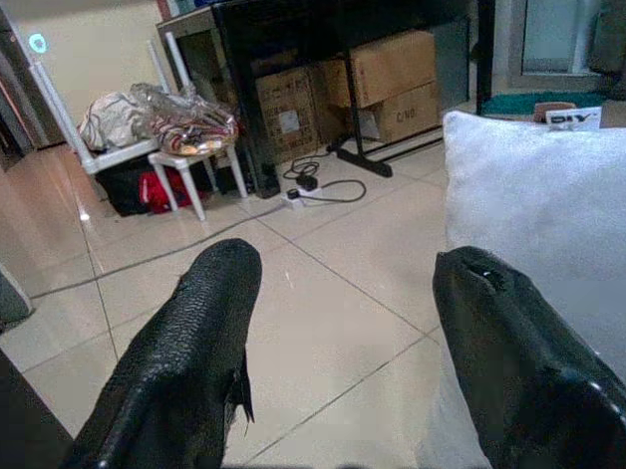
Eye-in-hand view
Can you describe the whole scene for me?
This is an indoor room with shiny, light-coloured floor tiles and two dark gripper fingers in the foreground. A pale cushion is on the right, and a white plastic chair or stool with bundled items on it is on the left. Cardboard boxes sit by a dark table at the back, and a cable runs across the floor.
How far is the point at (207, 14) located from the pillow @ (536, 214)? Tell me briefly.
Straight-line distance, the point at (207, 14) to the pillow @ (536, 214): 52.1 inches.
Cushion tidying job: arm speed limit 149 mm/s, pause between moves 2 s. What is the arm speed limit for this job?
The arm speed limit is 149 mm/s.
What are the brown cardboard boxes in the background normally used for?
They are normally used for storing or shipping things.
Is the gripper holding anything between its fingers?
No, the fingers are apart and only the tiled floor shows between them.
